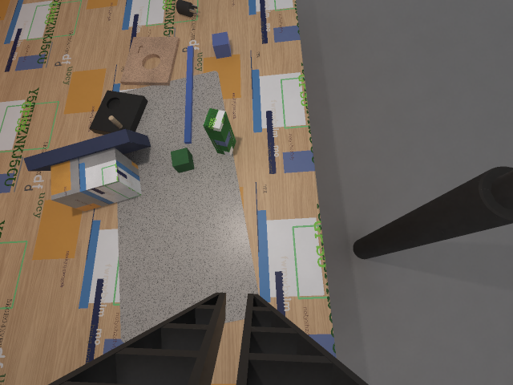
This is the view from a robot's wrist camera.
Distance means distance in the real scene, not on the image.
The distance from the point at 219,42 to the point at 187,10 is 14.0 cm.
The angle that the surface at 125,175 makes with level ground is 90°.
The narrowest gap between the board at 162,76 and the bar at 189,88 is 2.5 cm.
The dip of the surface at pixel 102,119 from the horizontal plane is 0°.
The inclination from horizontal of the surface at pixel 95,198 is 90°.
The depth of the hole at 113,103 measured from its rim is 0.6 cm.
